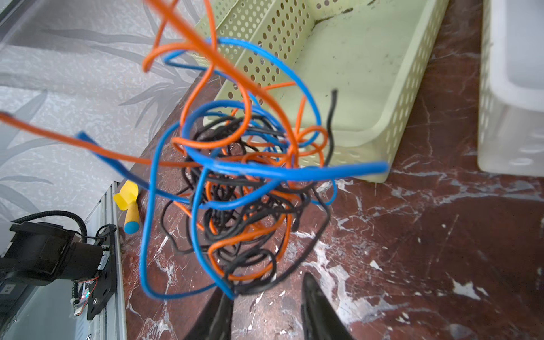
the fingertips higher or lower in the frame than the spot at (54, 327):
higher
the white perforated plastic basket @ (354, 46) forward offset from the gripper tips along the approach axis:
24.7cm
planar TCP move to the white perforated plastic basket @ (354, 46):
right: 12.8cm, then up: 11.3cm
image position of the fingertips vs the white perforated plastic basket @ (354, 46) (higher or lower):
lower
